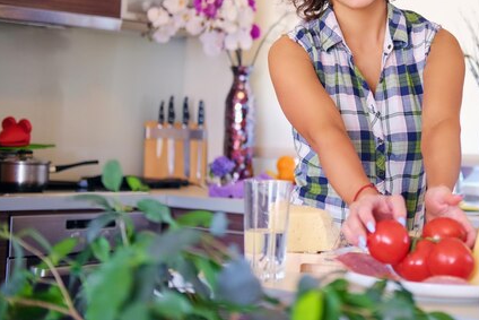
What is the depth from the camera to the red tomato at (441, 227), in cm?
125.4
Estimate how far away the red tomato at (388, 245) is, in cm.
119.1
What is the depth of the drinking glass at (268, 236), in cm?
134.0
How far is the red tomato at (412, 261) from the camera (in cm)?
116.1
